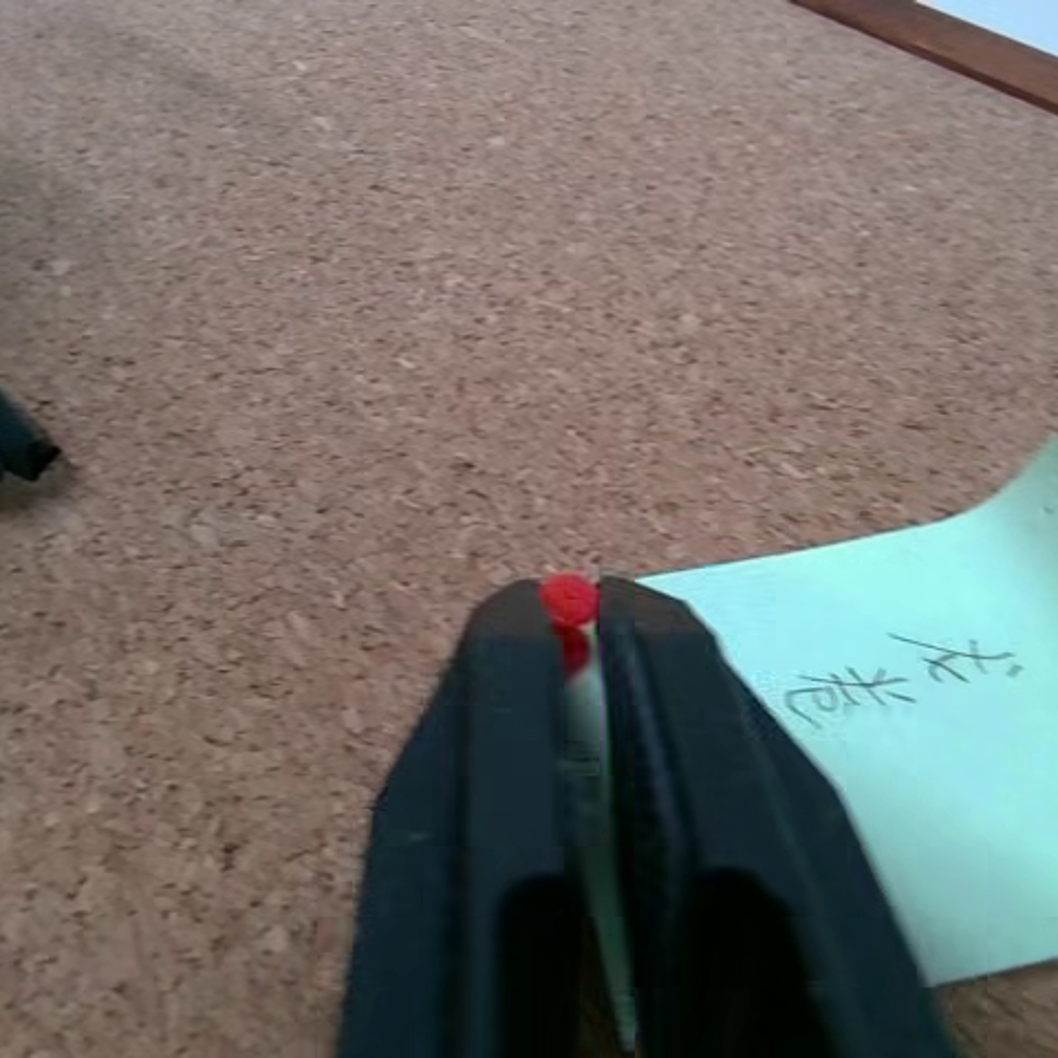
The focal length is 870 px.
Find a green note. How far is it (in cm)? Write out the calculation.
Pixel: (957, 770)
Edge pixels: (899, 531), (1045, 959)
Apparent size = sqrt((1045 - 899)^2 + (959 - 531)^2) = 452 px
True size ≈ 5.2 cm
Depth = focal length * true size / apparent size = 870 * 5.2 / 452 = 10.0 cm
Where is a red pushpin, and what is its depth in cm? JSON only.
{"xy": [563, 602], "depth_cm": 9.4}
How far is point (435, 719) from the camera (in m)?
0.076
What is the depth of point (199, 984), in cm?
8.5
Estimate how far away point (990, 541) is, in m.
0.115
